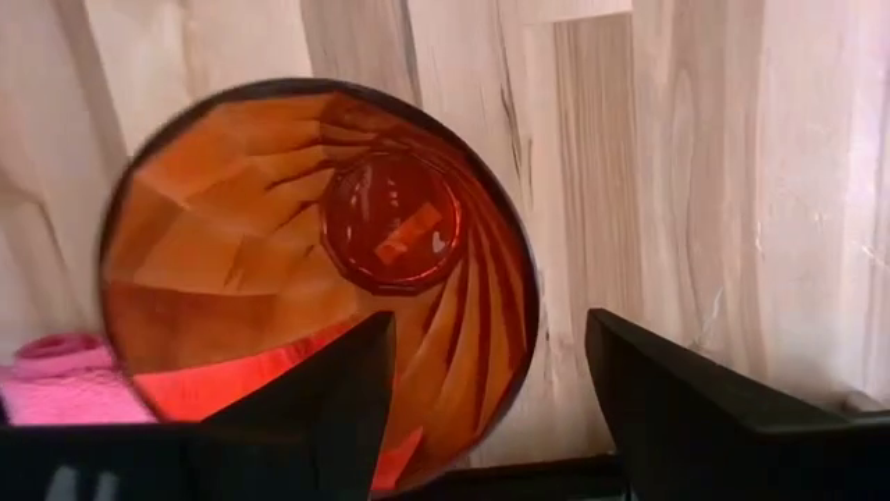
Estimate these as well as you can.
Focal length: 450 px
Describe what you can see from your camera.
A round, faceted orange-red container with a dark rim sits on a pale wood-grain surface, seen from above. Two dark gripper fingers reach in from the bottom of the view, one of them overlapping the container. Part of a pink cloth-like item shows at the lower left.

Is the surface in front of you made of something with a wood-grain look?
Yes, it has a wood grain.

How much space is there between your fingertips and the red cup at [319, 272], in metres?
0.116

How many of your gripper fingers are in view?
Two of my gripper fingers are in view.

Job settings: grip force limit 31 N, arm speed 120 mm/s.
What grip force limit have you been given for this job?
31 N

